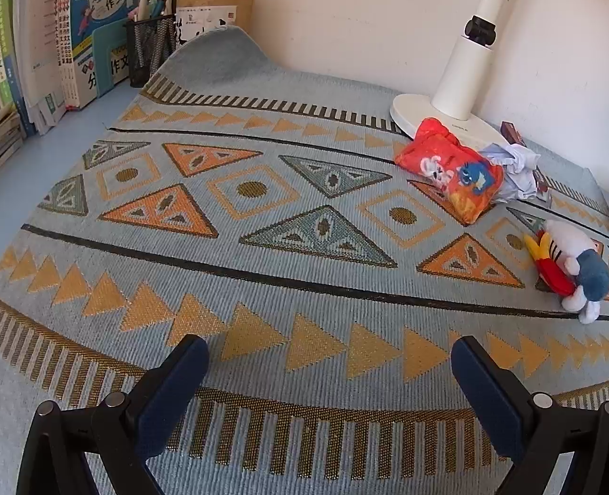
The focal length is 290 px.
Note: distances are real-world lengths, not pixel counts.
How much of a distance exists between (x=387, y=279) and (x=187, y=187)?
0.136 meters

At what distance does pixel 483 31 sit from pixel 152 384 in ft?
1.255

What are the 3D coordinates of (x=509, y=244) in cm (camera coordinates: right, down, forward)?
(15.3, -0.3, 18.0)

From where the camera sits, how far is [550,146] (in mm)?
334

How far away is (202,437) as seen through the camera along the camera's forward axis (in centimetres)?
9.0

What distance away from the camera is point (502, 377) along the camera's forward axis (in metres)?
0.068

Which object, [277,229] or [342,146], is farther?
[342,146]

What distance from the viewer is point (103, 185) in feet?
0.568

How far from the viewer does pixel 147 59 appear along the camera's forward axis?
0.283 metres

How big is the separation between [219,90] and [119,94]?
0.154 m

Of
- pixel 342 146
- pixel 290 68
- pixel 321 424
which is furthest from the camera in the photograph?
pixel 290 68

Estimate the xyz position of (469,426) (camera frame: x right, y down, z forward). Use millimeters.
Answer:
(74, 82, 99)

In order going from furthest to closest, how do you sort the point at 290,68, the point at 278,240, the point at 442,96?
the point at 290,68, the point at 442,96, the point at 278,240

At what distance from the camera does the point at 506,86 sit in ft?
0.960

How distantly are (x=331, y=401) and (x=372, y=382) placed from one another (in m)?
0.020

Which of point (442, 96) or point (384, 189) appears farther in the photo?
point (442, 96)

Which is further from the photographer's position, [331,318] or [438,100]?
[438,100]

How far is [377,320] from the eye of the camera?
0.133 m

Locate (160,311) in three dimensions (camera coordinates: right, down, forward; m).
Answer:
(-0.068, 0.029, 0.123)

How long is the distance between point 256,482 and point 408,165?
223 millimetres

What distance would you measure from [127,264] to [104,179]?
9.1 cm

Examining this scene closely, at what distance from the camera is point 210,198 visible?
0.569 feet

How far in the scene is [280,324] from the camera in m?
0.127
